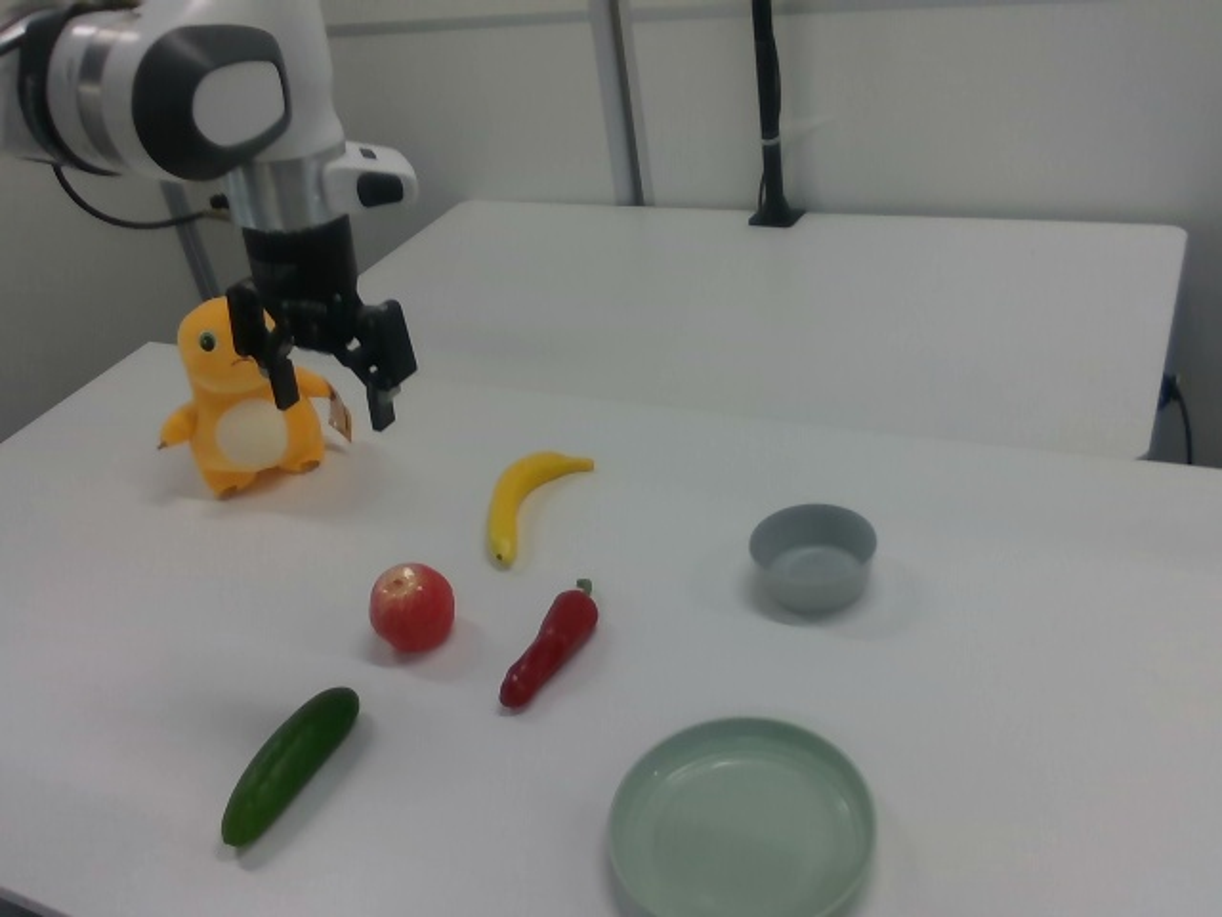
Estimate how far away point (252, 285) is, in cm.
89.1
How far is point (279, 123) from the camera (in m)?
0.730
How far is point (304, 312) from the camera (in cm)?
86.1
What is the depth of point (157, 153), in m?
0.678
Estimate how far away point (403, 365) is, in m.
0.867
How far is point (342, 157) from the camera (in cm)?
79.9
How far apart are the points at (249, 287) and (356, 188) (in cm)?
14.3
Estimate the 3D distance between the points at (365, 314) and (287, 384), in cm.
12.3
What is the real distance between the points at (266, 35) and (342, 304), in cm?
19.6
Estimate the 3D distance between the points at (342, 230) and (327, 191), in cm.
4.0
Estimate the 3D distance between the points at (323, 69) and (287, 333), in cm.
19.9
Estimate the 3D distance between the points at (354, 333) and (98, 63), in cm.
26.4
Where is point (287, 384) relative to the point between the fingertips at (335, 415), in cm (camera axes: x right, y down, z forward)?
-4.0, -2.5, 0.7
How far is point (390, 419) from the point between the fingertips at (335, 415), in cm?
5.7
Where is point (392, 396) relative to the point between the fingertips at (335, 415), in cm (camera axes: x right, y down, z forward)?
5.2, -1.3, -3.3
